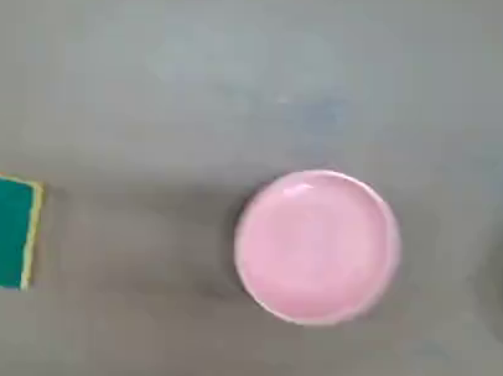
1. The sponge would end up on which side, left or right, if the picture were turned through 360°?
Left.
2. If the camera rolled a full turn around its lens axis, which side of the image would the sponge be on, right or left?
Left.
